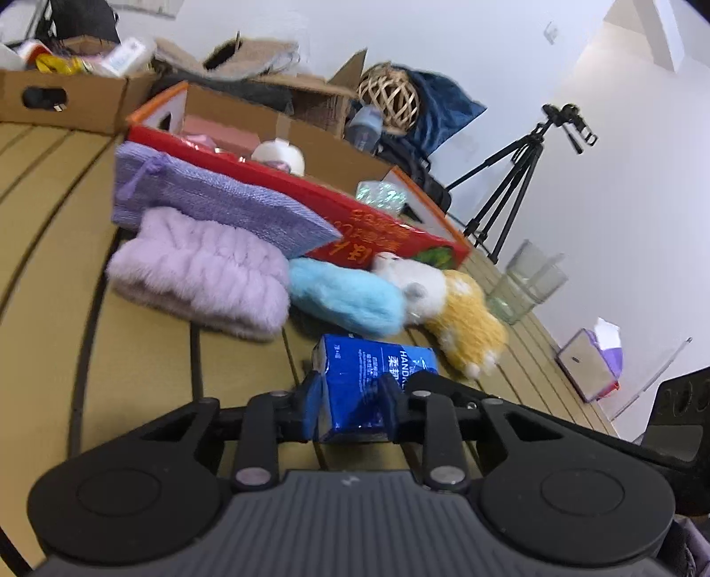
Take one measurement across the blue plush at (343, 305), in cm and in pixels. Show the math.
True size ≈ 3.5 cm
Opposite edges: (339, 325), (351, 269)
Size in the image = √((351 − 339)² + (325 − 269)²) = 57 px
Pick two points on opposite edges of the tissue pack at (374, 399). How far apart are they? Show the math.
True size ≈ 5.3 cm
Opposite edges: (374, 341), (374, 440)
Size in the image = 440 − 341 = 99 px
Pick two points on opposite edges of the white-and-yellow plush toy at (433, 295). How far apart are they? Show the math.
True size ≈ 12.9 cm
Opposite edges: (385, 252), (499, 355)
Size in the image = √((499 − 385)² + (355 − 252)²) = 154 px
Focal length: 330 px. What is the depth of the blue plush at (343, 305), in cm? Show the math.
Distance from the camera = focal length × true size / size in the image = 330 × 3.5 / 57 = 20.3 cm
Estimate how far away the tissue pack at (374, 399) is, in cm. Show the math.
Distance from the camera = focal length × true size / size in the image = 330 × 5.3 / 99 = 17.7 cm
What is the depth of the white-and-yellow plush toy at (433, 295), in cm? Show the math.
Distance from the camera = focal length × true size / size in the image = 330 × 12.9 / 154 = 27.6 cm
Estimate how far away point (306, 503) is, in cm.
5.2
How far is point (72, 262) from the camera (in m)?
0.146
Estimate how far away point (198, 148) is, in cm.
18.3
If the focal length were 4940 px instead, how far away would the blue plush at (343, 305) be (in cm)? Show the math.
Distance from the camera = focal length × true size / size in the image = 4940 × 3.5 / 57 = 303.3 cm
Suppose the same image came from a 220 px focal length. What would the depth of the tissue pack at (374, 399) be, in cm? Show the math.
Distance from the camera = focal length × true size / size in the image = 220 × 5.3 / 99 = 11.8 cm
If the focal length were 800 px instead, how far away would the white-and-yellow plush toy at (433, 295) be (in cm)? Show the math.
Distance from the camera = focal length × true size / size in the image = 800 × 12.9 / 154 = 67.0 cm
